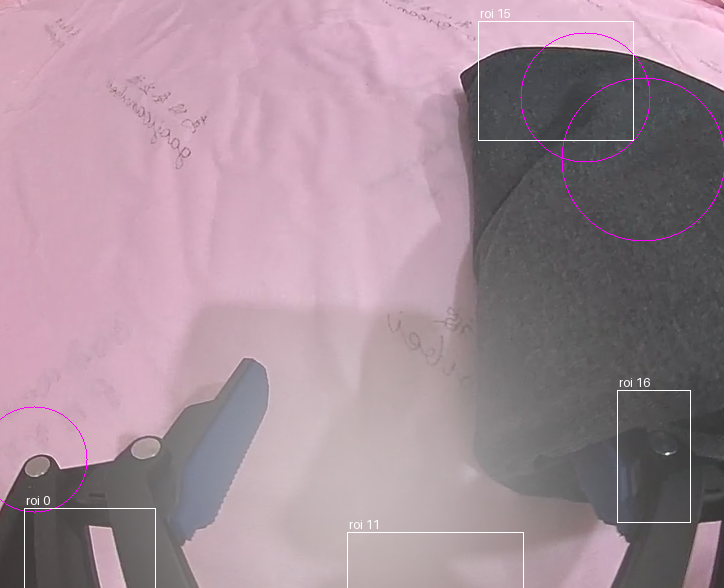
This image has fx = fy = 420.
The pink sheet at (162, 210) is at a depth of 164 millimetres.
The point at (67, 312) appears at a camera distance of 139 millimetres.
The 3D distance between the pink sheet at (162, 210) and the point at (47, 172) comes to 92 millimetres.
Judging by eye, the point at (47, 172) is 175 millimetres from the camera.
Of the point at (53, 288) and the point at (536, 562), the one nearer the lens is the point at (536, 562).
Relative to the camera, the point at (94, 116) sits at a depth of 196 millimetres.
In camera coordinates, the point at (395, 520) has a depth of 111 millimetres.
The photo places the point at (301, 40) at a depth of 231 millimetres.
